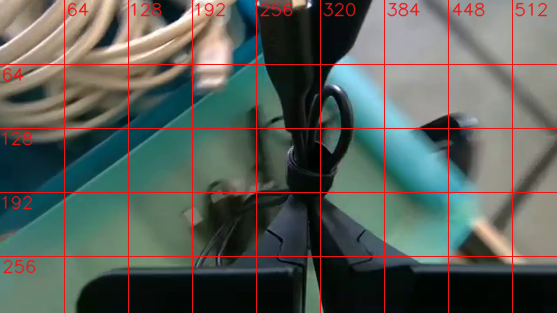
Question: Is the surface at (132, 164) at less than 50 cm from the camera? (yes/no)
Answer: Yes

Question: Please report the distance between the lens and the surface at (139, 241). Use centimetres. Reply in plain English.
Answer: Roughly 21.7 cm from the viewpoint.

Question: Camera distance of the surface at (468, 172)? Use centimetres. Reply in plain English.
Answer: The surface at (468, 172) sits about 23.3 cm away.

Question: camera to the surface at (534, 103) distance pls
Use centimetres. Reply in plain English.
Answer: Estimated at 151.3 cm.

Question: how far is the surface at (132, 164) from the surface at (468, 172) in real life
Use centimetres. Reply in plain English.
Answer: Roughly 27.6 cm.

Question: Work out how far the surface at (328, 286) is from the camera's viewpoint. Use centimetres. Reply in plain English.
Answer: I'd say 7.6 cm.

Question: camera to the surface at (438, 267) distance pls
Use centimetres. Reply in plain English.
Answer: It's about 3.6 cm away.

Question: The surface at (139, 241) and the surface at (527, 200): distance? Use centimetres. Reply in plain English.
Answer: Around 174.3 cm.

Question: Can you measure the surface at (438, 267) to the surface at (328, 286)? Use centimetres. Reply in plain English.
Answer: It comes to 4.6 cm.

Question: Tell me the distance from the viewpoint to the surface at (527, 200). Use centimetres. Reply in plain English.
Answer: 136.7 cm or so.

